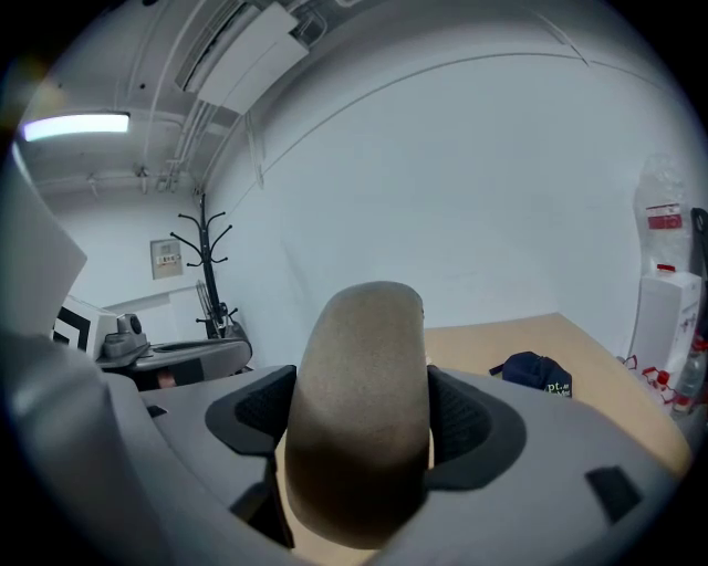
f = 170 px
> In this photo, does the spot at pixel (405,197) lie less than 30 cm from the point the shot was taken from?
no
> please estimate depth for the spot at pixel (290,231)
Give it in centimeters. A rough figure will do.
around 124 cm
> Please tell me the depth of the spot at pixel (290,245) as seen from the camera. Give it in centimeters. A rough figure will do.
around 126 cm
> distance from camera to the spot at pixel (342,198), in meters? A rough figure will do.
around 0.97 m
